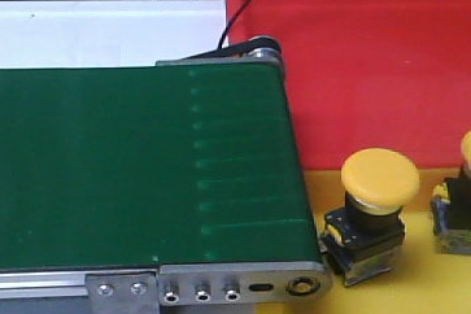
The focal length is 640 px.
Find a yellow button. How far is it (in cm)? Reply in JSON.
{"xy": [380, 178], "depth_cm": 31.5}
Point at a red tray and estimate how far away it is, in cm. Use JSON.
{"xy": [415, 46], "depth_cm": 51.0}
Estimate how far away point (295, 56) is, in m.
0.504
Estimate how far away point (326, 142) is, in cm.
44.1
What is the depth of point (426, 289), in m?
0.362
